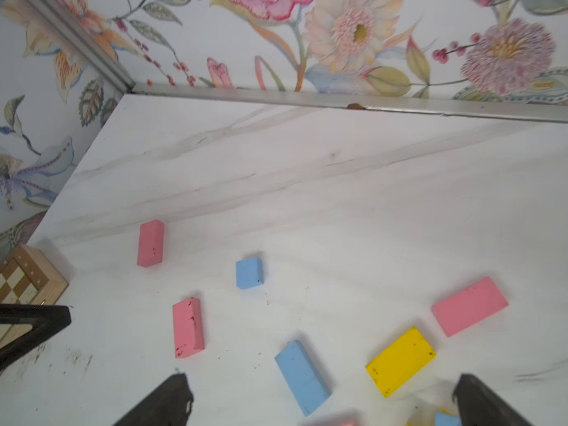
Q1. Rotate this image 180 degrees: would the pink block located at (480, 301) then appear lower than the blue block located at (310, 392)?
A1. yes

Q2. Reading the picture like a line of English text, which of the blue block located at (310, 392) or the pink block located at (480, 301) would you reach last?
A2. the pink block

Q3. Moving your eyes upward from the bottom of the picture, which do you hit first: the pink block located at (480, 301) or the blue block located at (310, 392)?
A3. the blue block

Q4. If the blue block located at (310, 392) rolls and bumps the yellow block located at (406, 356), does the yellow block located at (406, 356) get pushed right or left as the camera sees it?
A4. right

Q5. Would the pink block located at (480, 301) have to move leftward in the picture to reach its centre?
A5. yes

